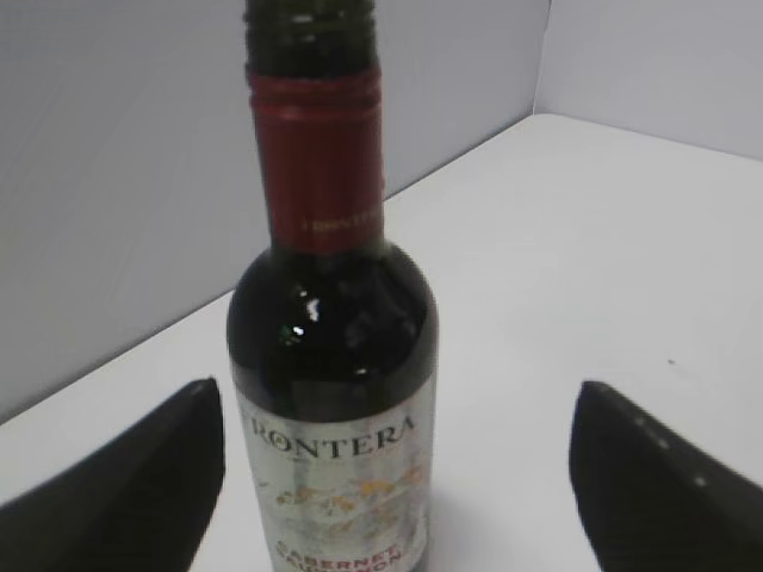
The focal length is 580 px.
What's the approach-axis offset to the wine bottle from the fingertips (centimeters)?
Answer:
approximately 2 centimetres
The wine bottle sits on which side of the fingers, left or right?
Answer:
left
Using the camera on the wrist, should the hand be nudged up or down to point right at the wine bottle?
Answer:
up
